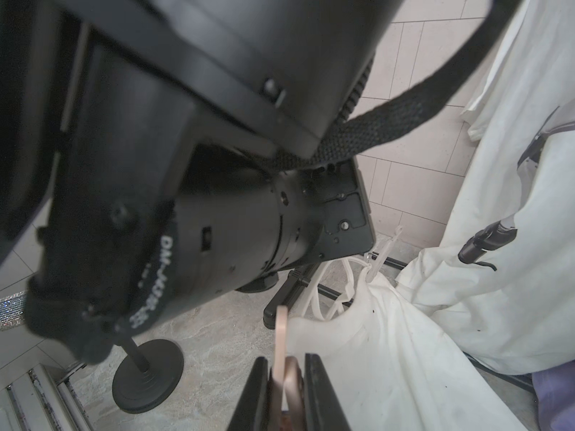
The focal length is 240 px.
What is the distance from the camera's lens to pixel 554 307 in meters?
0.299

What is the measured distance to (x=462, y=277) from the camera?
1.440 ft

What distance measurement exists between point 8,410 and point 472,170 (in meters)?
0.886

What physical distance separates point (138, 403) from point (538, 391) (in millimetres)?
620

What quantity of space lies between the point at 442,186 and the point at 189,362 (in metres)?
0.660

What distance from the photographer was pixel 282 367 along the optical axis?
0.252ft

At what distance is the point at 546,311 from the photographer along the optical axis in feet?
0.997

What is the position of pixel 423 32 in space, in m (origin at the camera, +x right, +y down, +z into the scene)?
(0.267, -0.334, 0.495)

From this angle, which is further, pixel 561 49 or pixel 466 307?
pixel 466 307

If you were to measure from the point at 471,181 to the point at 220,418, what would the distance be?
572mm

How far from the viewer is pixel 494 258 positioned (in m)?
0.392

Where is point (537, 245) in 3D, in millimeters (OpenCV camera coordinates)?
(341, 39, 331)

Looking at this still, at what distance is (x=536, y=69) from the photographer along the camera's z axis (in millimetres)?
341

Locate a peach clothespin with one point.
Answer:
[281, 335]

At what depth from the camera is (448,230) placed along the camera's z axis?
49.8 cm

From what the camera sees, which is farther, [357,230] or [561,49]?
[561,49]

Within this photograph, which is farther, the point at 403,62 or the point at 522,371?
the point at 403,62

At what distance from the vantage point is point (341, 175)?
0.136 meters
